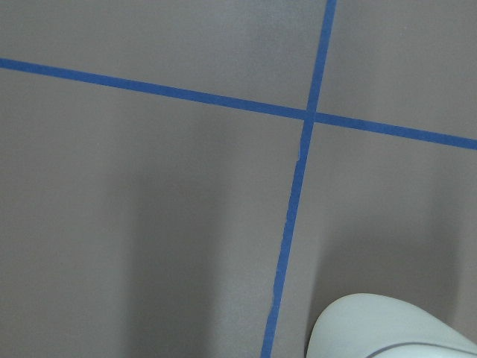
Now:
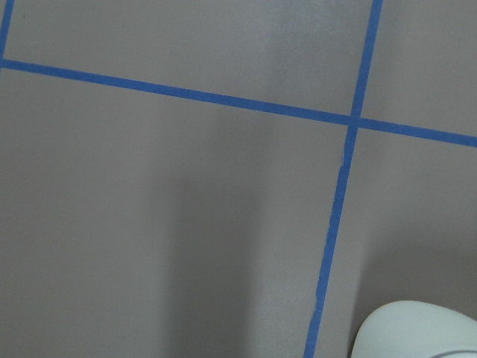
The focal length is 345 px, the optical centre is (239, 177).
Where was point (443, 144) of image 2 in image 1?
[395, 138]
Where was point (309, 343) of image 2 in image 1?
[267, 338]
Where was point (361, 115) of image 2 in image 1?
[317, 110]
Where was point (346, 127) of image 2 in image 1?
[302, 121]
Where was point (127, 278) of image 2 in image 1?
[79, 279]
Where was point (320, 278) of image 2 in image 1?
[277, 273]
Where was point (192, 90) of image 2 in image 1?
[145, 83]
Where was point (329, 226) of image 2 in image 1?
[286, 221]
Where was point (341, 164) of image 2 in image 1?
[298, 159]
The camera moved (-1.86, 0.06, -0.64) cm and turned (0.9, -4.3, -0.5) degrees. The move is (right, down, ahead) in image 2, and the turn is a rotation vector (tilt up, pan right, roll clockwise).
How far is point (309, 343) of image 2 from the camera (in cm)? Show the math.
Match in image 1: (267, 338)
Lens distortion: small
Corrected for the turn = (267, 338) rotated by (-0.9, 4.3, 0.5) degrees = (292, 346)
Parallax in x = 292 - 309 = -17 px
Pixels from centre = 292 - 239 = 53 px
Depth = (focal length · move right - pixels from centre · move ahead) / parallax = (345 · (-1.86) - 53 · (-0.64)) / (-17) = (-641.7 - (-33.92)) / (-17) = -607.78 / (-17) = 35.8 cm
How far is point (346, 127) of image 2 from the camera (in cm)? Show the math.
Match in image 1: (302, 121)
Lens distortion: small
Corrected for the turn = (302, 121) rotated by (-0.9, 4.3, 0.5) degrees = (329, 126)
Parallax in x = 329 - 346 = -17 px
Pixels from centre = 329 - 239 = 90 px
Depth = (focal length · move right - pixels from centre · move ahead) / parallax = (345 · (-1.86) - 90 · (-0.64)) / (-17) = (-641.7 - (-57.6)) / (-17) = -584.1 / (-17) = 34.4 cm
